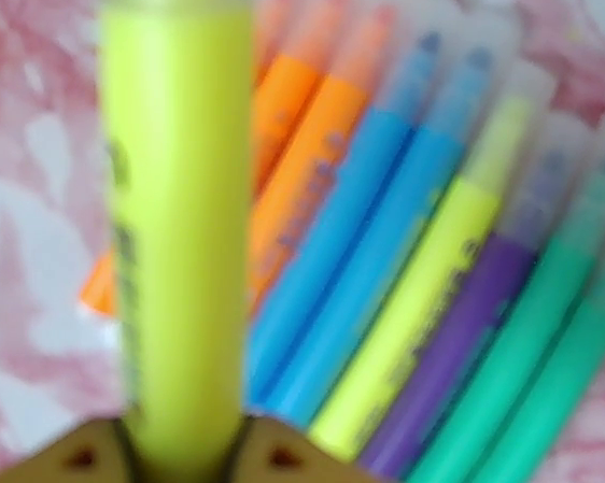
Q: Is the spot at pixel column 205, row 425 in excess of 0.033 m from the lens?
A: yes
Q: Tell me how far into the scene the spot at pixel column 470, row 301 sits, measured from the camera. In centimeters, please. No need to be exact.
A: approx. 19 cm
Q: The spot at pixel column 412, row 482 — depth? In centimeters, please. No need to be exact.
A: approx. 19 cm
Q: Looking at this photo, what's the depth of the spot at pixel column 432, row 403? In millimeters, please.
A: approx. 187 mm
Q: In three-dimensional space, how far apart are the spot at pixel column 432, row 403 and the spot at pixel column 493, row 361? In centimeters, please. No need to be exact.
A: approx. 2 cm
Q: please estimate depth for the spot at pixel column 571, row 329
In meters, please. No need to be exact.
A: approx. 0.18 m
